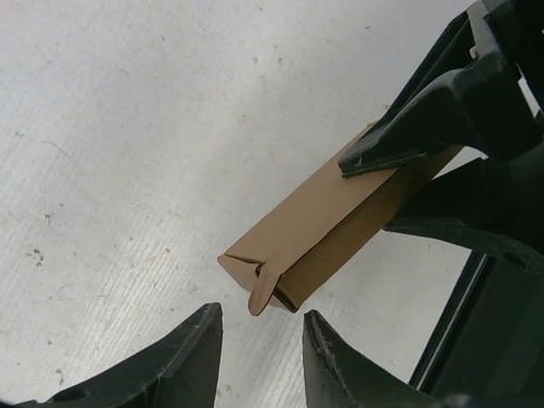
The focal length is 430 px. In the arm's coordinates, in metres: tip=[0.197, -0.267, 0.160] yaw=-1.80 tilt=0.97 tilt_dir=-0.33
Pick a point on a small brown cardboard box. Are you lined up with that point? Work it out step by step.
Small brown cardboard box: at (325, 222)
Where the gripper would land if lowered straight down: (239, 308)
Offset right in the image ≈ 0.029 m
Offset up in the image ≈ 0.039 m
Image right, in the arm's axes = (cos(yaw), sin(yaw)) = (cos(-1.80), sin(-1.80)) = (-0.227, -0.974)
Image up, in the arm's axes = (-sin(yaw), cos(yaw)) = (0.974, -0.227)
Move = offset right * image right + offset up * image up = 0.029 * (-0.227, -0.974) + 0.039 * (0.974, -0.227) = (0.031, -0.037) m
Goal = tip + move = (0.197, -0.267) + (0.031, -0.037) = (0.228, -0.304) m
Distance to move = sqrt(0.031^2 + (-0.037)^2) = 0.048 m
Lined up (within 0.02 m)? 0.048 >= 0.02, so no
